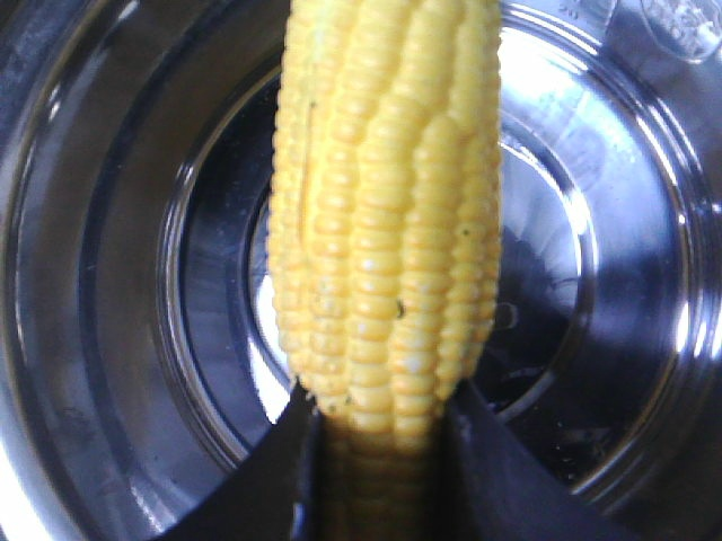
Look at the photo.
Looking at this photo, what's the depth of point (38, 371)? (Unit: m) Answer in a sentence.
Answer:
I'd estimate 0.161 m.
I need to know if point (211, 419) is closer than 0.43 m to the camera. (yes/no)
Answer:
Yes.
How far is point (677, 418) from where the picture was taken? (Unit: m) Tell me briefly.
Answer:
Close to 0.175 m.
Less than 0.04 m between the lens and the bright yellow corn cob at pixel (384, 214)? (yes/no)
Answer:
No.
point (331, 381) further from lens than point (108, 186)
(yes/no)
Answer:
No.
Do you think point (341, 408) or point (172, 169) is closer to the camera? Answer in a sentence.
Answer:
That would be point (341, 408).
